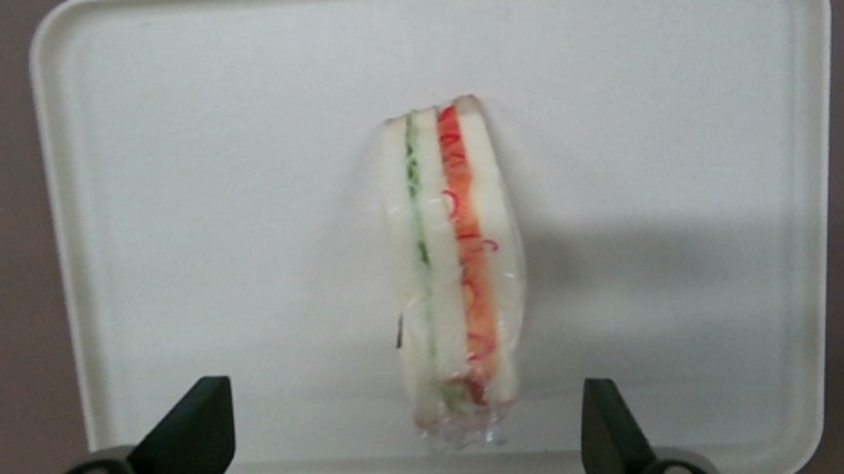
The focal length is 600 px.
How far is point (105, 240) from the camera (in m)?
0.307
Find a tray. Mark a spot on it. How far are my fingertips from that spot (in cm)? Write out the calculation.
Where the fingertips would meet: pixel (412, 387), depth ≈ 16.3 cm
Tray: pixel (192, 128), depth ≈ 29.8 cm
Forward = object depth − fingertip depth = 29.8 − 16.3 = 13.5 cm
Right of the fingertips ≈ -12.1 cm
Down from the fingertips ≈ -8.7 cm
Distance = √(forward² + right² + down²) = √(13.5² + (-12.1)² + (-8.7)²) = 20.1 cm
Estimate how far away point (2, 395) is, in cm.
32.3
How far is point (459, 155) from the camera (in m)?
0.270
